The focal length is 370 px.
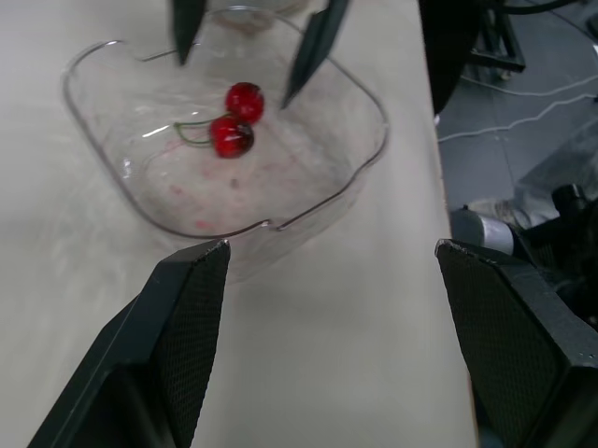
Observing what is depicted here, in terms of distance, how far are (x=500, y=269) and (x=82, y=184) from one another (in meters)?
0.254

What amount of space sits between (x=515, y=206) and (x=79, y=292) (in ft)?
3.474

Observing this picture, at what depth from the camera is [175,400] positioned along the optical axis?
64 millimetres

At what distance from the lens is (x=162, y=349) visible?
60mm

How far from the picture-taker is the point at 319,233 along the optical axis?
254mm

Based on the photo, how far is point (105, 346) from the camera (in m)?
0.060

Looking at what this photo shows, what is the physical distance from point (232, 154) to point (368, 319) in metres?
0.150

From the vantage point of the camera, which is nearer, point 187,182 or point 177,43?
point 177,43

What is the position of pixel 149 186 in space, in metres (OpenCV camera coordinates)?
(-0.104, -0.025, 0.253)

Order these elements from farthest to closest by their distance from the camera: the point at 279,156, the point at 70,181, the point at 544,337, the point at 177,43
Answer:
the point at 279,156 → the point at 70,181 → the point at 177,43 → the point at 544,337

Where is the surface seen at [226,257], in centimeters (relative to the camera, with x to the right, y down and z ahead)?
(-2.0, 1.0, 10.2)

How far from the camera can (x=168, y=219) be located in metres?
0.243

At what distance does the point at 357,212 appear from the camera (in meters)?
0.269

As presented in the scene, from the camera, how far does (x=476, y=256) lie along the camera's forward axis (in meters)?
0.082

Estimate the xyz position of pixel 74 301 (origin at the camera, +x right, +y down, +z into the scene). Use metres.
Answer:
(-0.128, 0.044, 0.206)

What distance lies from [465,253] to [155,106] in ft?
0.850

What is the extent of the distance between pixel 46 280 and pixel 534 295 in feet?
0.781

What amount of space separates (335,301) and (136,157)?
0.171 meters

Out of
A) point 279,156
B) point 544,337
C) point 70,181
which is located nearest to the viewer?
point 544,337

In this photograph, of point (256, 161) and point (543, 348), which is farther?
point (256, 161)

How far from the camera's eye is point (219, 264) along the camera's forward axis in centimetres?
9.4

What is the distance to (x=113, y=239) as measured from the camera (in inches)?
8.99

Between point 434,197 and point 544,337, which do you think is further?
point 434,197
